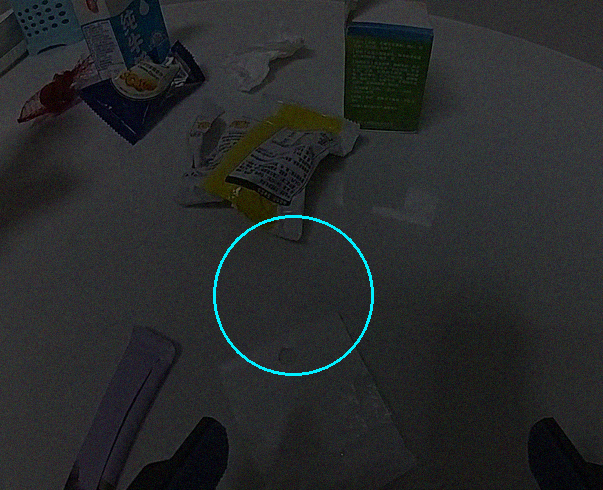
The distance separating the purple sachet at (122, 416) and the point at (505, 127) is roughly 11.4 inches.
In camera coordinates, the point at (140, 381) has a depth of 6.6 inches.
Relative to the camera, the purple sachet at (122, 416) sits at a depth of 6.2 inches.
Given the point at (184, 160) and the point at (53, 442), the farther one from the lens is the point at (184, 160).
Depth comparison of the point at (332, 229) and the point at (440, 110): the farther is the point at (440, 110).
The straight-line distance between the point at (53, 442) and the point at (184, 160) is 7.2 inches.
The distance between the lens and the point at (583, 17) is 11.0 inches.
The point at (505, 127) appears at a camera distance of 9.8 inches.
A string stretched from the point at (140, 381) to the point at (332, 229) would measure 4.7 inches.
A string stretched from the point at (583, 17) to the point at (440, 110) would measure 8.7 inches.
